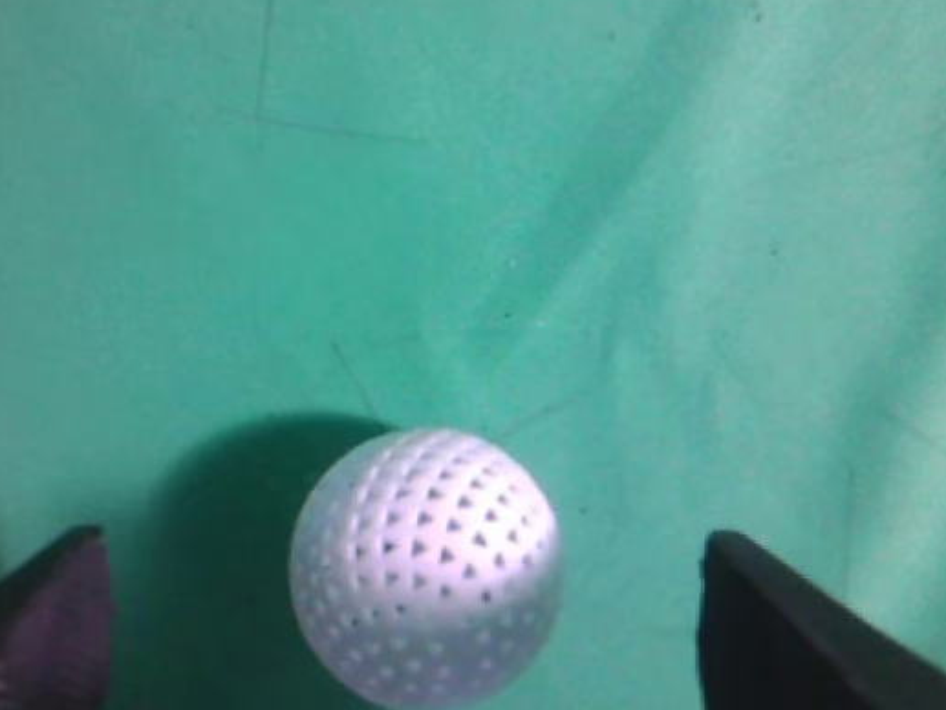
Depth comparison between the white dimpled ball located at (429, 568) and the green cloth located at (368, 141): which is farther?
The green cloth
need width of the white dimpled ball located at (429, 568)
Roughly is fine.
4 centimeters
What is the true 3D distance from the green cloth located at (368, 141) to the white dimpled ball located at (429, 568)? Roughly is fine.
7 centimeters
